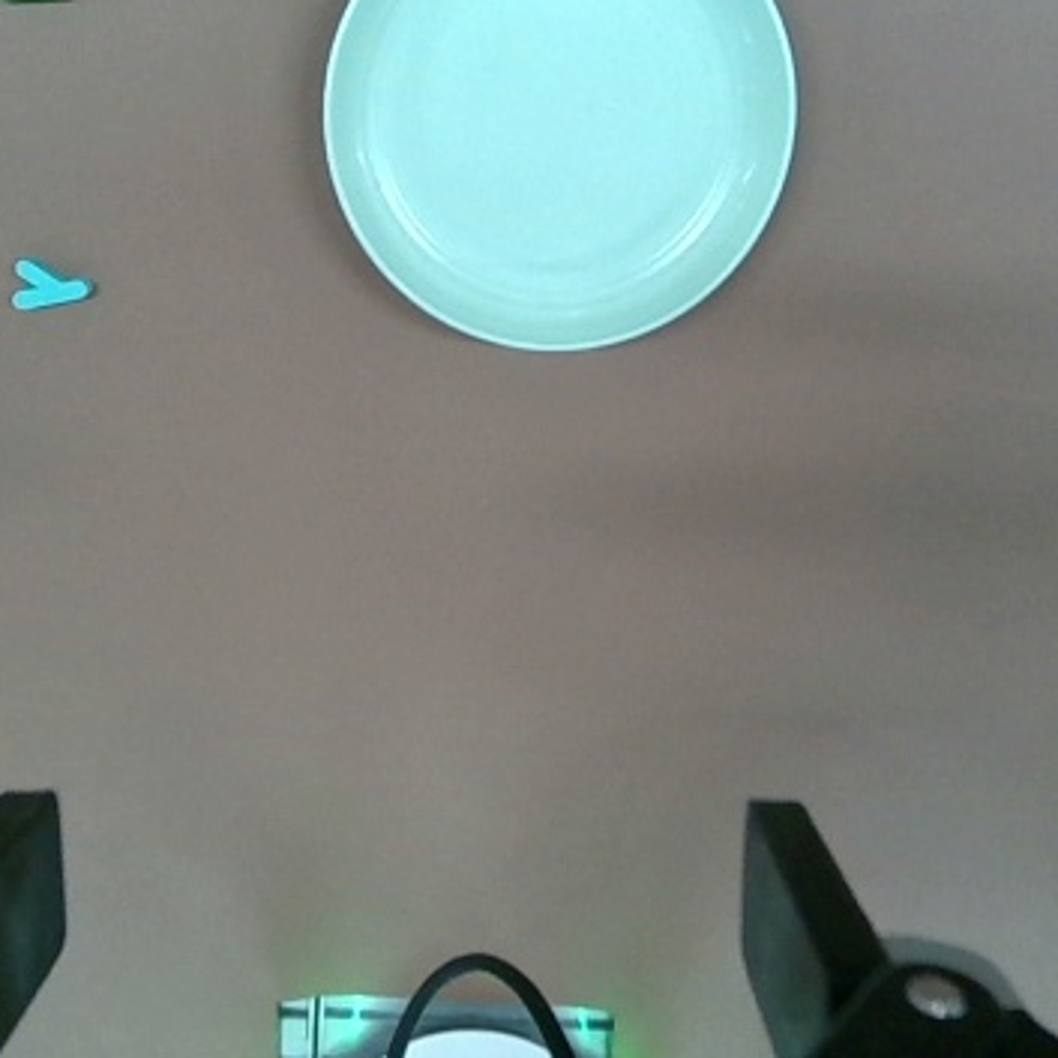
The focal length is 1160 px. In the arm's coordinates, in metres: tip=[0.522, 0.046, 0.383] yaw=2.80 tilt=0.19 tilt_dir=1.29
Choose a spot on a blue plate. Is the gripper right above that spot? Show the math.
Blue plate: pixel (558, 97)
Spot straight below the gripper: (447, 283)
Offset right in the image ≈ 0.049 m
Offset up in the image ≈ 0.079 m
Image right, in the arm's axes = (cos(yaw), sin(yaw)) = (cos(2.80), sin(2.80)) = (-0.942, 0.335)
Image up, in the arm's axes = (-sin(yaw), cos(yaw)) = (-0.335, -0.942)
Move = offset right * image right + offset up * image up = 0.049 * (-0.942, 0.335) + 0.079 * (-0.335, -0.942) = (-0.073, -0.058) m
Target = tip + move = (0.522, 0.046) + (-0.073, -0.058) = (0.449, -0.012) m
Length of the move = sqrt((-0.073)^2 + (-0.058)^2) = 0.093 m
Lined up (within 0.02 m)? 0.093 >= 0.02, so no
